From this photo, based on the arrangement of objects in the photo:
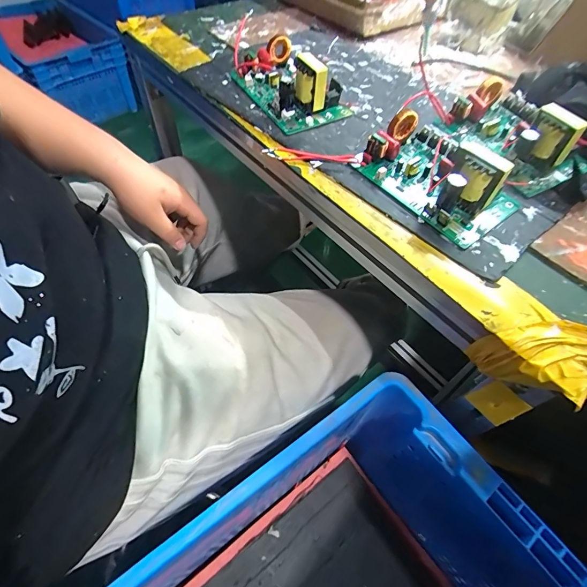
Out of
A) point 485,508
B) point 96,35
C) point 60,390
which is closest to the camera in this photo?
point 60,390

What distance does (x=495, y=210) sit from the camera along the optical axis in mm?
328

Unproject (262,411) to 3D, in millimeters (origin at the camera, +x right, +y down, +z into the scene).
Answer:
(-34, 127, 387)

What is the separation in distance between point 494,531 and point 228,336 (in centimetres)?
31.9

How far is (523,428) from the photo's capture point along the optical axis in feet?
1.64

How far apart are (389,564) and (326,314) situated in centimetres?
34.3

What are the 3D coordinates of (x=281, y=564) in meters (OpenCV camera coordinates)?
(-0.015, 0.360, 0.476)

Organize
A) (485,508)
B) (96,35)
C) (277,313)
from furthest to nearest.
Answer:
(96,35) > (277,313) > (485,508)

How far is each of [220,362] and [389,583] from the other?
38.2 centimetres

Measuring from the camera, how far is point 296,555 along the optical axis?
0.48 meters

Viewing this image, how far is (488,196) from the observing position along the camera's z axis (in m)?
0.31

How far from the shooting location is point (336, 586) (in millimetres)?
464

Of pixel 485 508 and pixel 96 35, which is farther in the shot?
pixel 96 35

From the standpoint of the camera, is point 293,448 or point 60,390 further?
point 293,448

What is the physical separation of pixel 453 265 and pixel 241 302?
0.822ft

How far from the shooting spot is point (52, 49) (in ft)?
5.63

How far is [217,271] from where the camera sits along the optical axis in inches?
32.48

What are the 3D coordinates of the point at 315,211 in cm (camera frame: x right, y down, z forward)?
(2.4, -9.1, 39.9)

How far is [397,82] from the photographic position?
1.593ft

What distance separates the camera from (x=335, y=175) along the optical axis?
37.2 centimetres

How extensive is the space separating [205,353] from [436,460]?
0.26m

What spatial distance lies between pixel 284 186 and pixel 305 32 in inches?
13.34

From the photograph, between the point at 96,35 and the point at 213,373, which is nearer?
the point at 213,373
